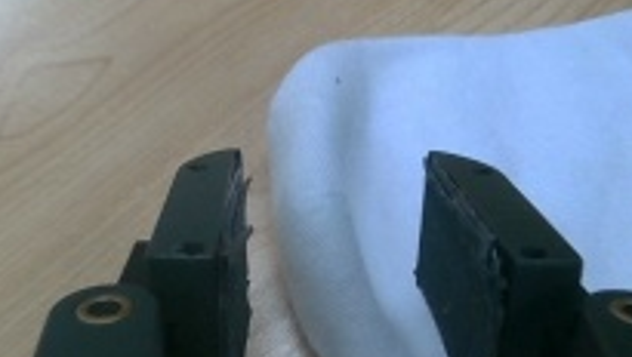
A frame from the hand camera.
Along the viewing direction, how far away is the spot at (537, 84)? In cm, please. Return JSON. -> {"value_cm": 15.6}
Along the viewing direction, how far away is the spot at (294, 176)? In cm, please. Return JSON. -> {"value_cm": 12.2}
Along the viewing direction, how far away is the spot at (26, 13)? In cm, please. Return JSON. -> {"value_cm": 16.4}
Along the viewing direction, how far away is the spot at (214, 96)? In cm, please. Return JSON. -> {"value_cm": 15.2}
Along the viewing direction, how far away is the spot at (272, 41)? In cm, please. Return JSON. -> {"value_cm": 16.1}
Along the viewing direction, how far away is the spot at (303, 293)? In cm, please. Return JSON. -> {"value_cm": 11.4}
